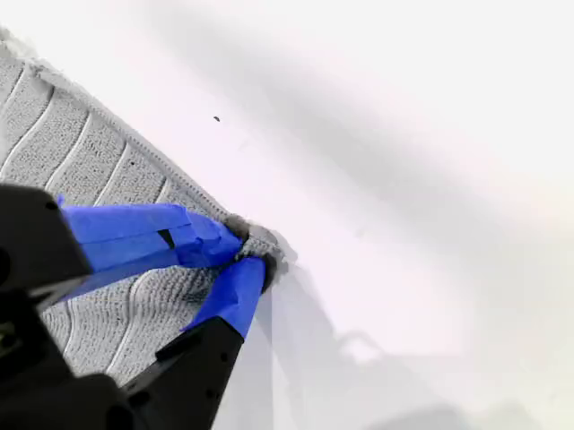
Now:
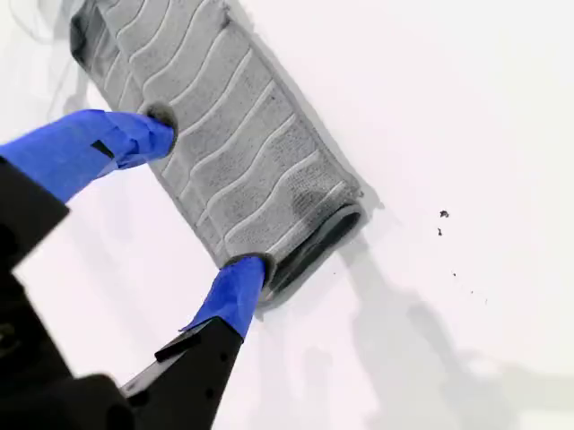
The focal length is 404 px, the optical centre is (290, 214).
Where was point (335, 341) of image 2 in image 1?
out of view
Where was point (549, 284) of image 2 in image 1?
out of view
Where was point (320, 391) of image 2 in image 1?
out of view
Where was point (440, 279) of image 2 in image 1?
out of view
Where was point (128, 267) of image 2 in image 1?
out of view
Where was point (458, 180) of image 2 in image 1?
out of view
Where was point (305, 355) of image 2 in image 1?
out of view
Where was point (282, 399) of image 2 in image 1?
out of view
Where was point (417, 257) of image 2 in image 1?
out of view
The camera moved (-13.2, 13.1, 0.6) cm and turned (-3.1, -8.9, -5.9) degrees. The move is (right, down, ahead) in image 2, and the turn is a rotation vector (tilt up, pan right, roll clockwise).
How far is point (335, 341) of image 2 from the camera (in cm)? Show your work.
In image 1: out of view, so can't triangulate
Depth ≈ 22.9 cm
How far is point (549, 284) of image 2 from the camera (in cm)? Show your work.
In image 1: out of view, so can't triangulate
Depth ≈ 16.7 cm
